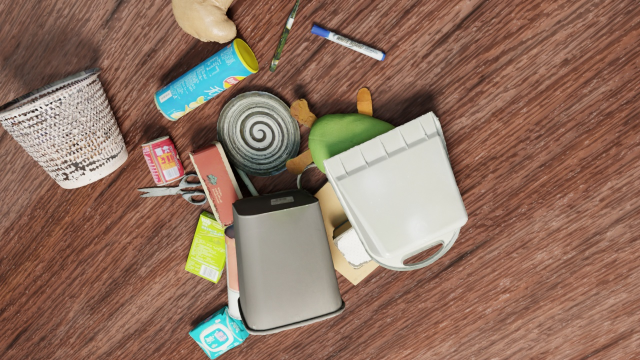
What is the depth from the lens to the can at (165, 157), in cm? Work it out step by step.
Edges: (154, 139), (172, 182)
True size across the view ≈ 10.1 cm
Size in pixels = √((172 − 154)² + (182 − 139)²) = 47 px
Focal length ≈ 460 px
Distance = focal length × true size / size in pixels = 460 × 10.1 / 47 = 98.9 cm
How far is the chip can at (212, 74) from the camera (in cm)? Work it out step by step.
Edges: (160, 112), (252, 51)
True size across the view ≈ 21.9 cm
Size in pixels = √((252 − 160)² + (112 − 51)²) = 110 px
Distance = focal length × true size / size in pixels = 460 × 21.9 / 110 = 91.6 cm
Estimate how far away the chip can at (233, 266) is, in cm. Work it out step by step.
Edges: (229, 225), (235, 319)
True size across the view ≈ 21.0 cm
Size in pixels = √((235 − 229)² + (319 − 225)²) = 94 px
Distance = focal length × true size / size in pixels = 460 × 21.0 / 94 = 102.8 cm
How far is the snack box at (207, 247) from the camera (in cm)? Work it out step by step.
Edges: (212, 214), (195, 274)
True size across the view ≈ 14.5 cm
Size in pixels = √((212 − 195)² + (274 − 214)²) = 62 px
Distance = focal length × true size / size in pixels = 460 × 14.5 / 62 = 107.6 cm
